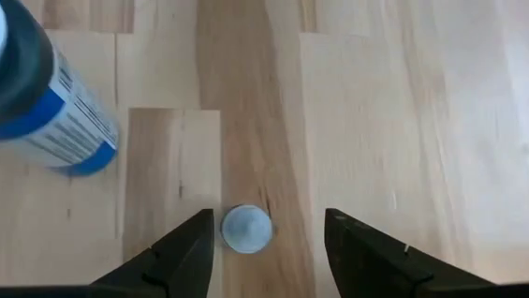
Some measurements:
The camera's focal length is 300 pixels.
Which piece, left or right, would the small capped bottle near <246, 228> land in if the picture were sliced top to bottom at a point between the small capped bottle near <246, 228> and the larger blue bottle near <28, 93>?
Right
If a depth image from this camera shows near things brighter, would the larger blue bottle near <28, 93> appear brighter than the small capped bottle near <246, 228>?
Yes
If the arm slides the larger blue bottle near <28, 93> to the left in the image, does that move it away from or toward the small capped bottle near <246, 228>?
Away from
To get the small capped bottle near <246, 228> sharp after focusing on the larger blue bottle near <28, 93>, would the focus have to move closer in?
No
